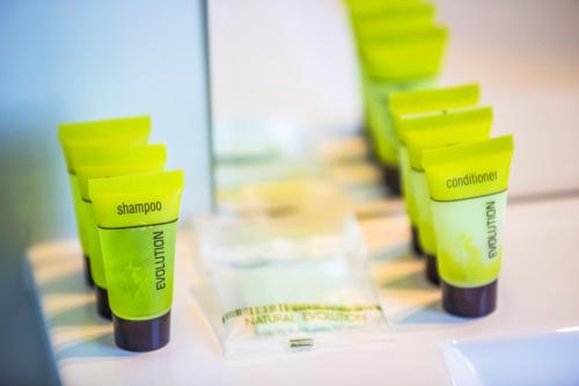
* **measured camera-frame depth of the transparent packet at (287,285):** 55.6 centimeters
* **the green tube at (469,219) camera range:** 50.2 centimeters
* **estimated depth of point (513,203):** 63.1 centimeters
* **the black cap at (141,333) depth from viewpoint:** 49.7 centimeters
